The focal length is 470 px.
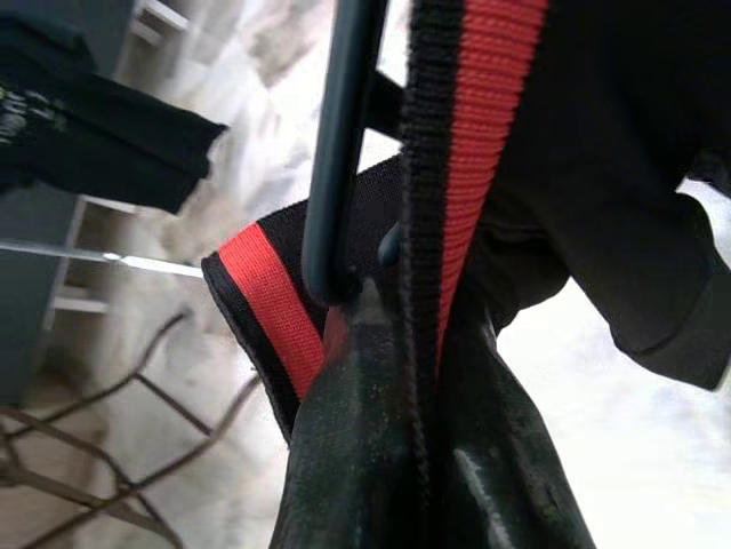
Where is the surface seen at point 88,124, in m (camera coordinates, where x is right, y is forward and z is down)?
(-0.542, 0.882, -0.286)

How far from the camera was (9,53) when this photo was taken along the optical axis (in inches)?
30.27

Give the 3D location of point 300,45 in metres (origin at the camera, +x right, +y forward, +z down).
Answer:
(-0.164, 1.105, -0.548)

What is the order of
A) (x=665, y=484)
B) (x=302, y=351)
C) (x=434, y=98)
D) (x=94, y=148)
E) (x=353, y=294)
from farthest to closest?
(x=94, y=148) > (x=665, y=484) > (x=302, y=351) > (x=353, y=294) > (x=434, y=98)

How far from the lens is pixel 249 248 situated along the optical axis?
0.344 ft

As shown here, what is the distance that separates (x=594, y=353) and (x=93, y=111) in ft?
3.15

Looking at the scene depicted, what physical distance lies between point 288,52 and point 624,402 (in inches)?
40.81

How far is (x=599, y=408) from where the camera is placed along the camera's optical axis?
58.8 centimetres

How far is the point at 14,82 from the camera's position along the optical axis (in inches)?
31.34

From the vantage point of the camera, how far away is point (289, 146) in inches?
41.40

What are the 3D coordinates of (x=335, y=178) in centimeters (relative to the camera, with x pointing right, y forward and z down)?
(-0.5, 6.4, -1.3)

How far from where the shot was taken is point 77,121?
0.87 m

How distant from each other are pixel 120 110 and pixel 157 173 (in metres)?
0.16

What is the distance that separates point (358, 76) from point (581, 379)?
2.096 ft

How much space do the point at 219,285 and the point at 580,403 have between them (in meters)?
0.61

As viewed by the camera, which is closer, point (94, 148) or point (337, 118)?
point (337, 118)

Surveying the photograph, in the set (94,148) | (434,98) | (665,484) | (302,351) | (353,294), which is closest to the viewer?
(434,98)

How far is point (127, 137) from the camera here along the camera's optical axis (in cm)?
92.8

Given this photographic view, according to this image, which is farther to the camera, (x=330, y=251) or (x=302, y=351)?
(x=302, y=351)

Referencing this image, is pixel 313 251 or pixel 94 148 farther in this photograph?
pixel 94 148

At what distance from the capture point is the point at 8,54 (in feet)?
2.52

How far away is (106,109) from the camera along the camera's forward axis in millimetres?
876

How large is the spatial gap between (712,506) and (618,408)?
12.9 cm
